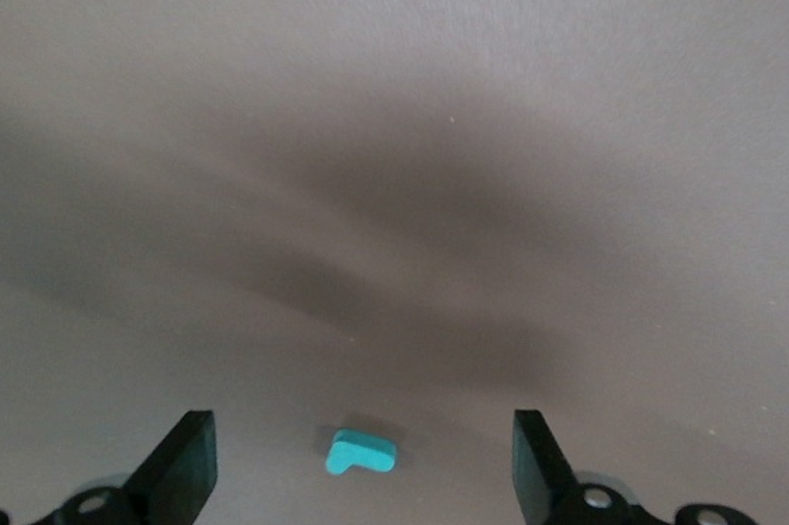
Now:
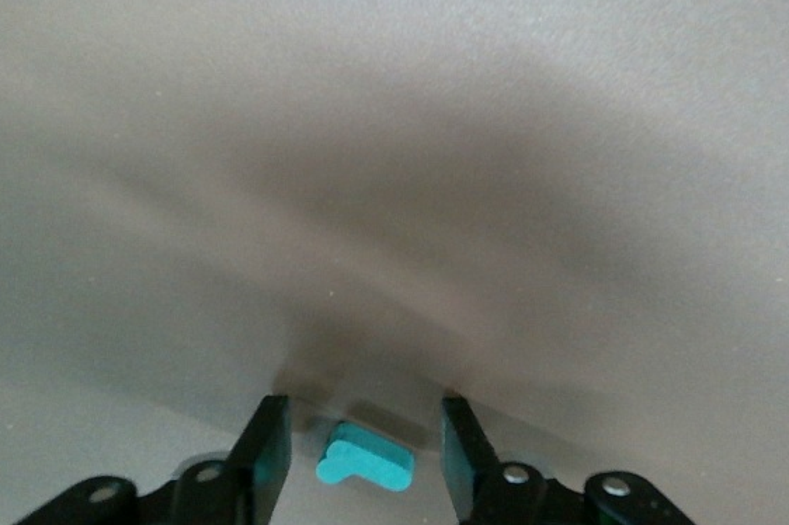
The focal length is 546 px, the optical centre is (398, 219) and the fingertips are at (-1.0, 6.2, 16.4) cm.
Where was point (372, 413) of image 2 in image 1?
[362, 418]
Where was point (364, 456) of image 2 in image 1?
[359, 450]
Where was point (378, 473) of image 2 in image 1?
[370, 461]
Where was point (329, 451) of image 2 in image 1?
[332, 450]
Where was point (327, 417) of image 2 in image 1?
[329, 424]
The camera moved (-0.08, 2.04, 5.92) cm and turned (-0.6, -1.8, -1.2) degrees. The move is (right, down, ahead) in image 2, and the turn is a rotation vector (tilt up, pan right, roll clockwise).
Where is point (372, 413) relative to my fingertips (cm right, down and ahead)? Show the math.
In image 1: (362, 418)
Lens distortion: small
With the camera's turn undone = (362, 418) rotated by (0.6, 1.8, 1.2) degrees = (375, 411)
Shift in x = 375 - 372 = 3 px, too small to triangulate
Depth by eye ~ 15.4 cm
Right of the camera = (x - centre x) * depth / focal length = (372 - 398) * 15.4 / 546 = -0.7 cm
Down from the camera = (y - centre y) * depth / focal length = (413 - 219) * 15.4 / 546 = 5.5 cm
From the fingertips = (right, down, depth) - fingertips = (-0.7, 5.5, 15.4) - (-1.0, 6.2, 16.4) = (0.3, -0.7, -1.0) cm
Between the fingers? yes
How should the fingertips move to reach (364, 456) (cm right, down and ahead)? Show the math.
In image 1: (359, 450)
Lens distortion: small
With the camera's turn undone = (359, 450) rotated by (0.6, 1.8, 1.2) degrees = (372, 442)
Shift in y = 442 - 456 = -14 px
Pixels from centre = 442 - 219 = 223 px
Depth = (focal length * move down - pixels from centre * move ahead) / shift = (546 * 2.04 - 223 * 5.92) / (-14) = (1113.84 - 1320.16) / (-14) = -206.32 / (-14) = 14.7 cm
Right of the camera = (x - centre x) * depth / focal length = (364 - 398) * 14.7 / 546 = -0.9 cm
Down from the camera = (y - centre y) * depth / focal length = (456 - 219) * 14.7 / 546 = 6.4 cm
From the fingertips = (right, down, depth) - fingertips = (-0.9, 6.4, 14.7) - (-1.0, 6.2, 16.4) = (0.1, 0.2, -1.7) cm
Between the fingers? yes
